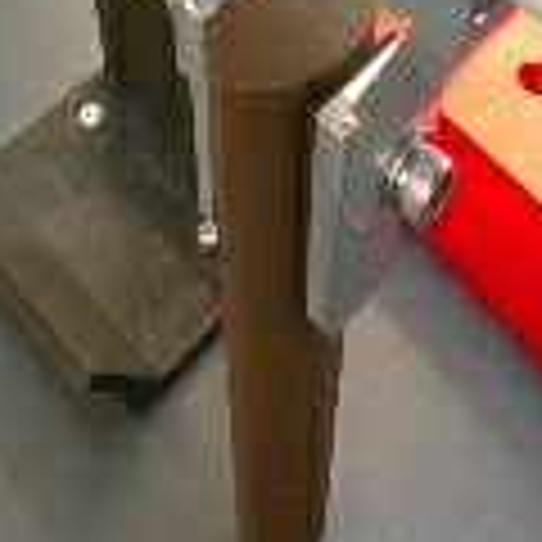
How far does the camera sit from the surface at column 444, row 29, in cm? Seen from the camera, the surface at column 444, row 29 lies at a depth of 10.2 centimeters.
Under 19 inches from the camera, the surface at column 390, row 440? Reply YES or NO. YES
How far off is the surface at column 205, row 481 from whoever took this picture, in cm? The distance between the lens and the surface at column 205, row 481 is 24.3 centimeters.
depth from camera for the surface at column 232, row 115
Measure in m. The range from the camera to the surface at column 232, row 115 is 0.125 meters.
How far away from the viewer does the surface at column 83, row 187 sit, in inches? The surface at column 83, row 187 appears at a camera distance of 11.8 inches.
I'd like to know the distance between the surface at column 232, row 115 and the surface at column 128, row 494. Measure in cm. As the crow flies, the surface at column 232, row 115 to the surface at column 128, row 494 is 14.6 centimeters.
